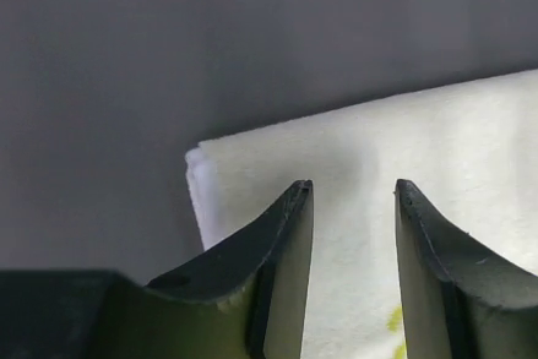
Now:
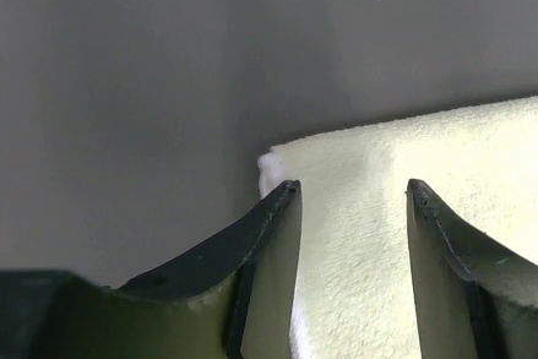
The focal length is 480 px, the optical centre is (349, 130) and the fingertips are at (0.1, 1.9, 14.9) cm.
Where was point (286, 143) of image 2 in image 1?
[218, 138]
